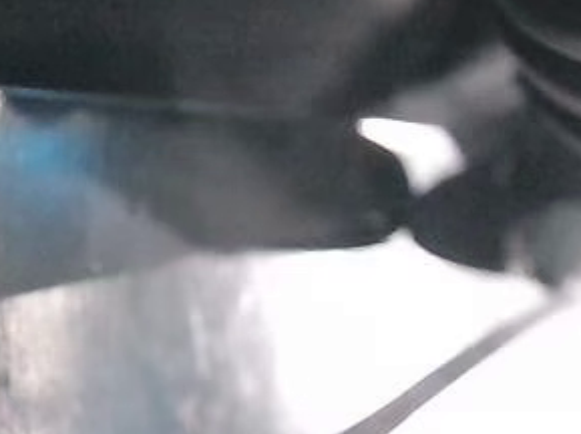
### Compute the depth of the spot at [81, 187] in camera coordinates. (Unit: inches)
Somewhere near 3.3 in.

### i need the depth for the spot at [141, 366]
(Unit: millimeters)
93 mm or so.

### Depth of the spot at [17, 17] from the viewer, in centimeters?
Approximately 7.0 cm.

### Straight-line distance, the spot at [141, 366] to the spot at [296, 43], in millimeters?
Somewhere around 54 mm.

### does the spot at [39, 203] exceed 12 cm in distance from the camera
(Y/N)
N.

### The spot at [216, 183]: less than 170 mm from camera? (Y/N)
Y.

